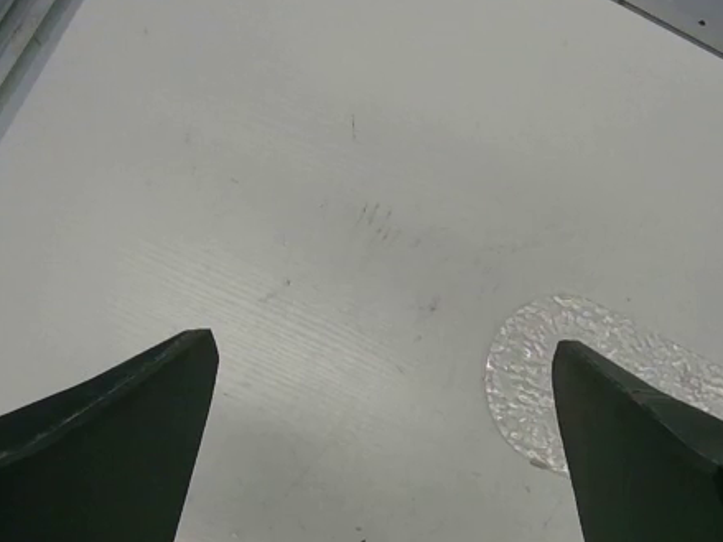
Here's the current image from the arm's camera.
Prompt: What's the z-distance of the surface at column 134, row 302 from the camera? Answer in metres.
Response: ~0.402 metres

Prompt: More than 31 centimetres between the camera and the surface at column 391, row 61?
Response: yep

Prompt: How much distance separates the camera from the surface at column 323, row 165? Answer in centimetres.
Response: ~43.6 centimetres

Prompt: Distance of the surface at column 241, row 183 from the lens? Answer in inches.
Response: ~16.7 inches

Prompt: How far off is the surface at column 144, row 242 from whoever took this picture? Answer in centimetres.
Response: ~41.0 centimetres

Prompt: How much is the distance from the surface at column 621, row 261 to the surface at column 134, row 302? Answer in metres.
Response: ~0.330 metres

